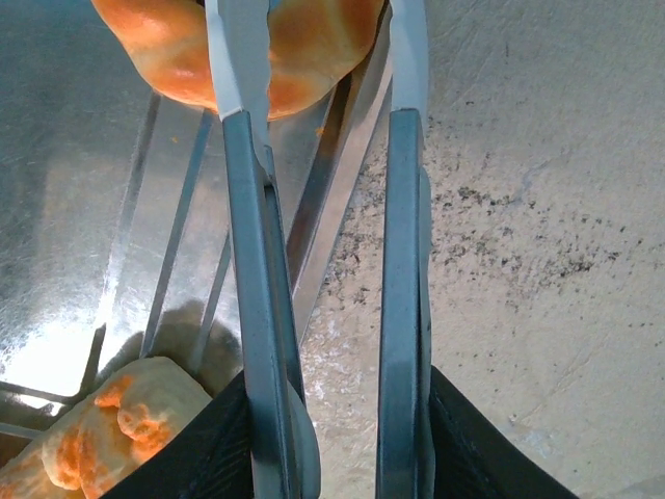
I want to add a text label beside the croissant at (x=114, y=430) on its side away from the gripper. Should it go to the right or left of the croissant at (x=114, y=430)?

left

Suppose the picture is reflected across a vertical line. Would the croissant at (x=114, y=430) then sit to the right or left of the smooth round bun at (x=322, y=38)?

right

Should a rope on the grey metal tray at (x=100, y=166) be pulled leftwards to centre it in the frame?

no

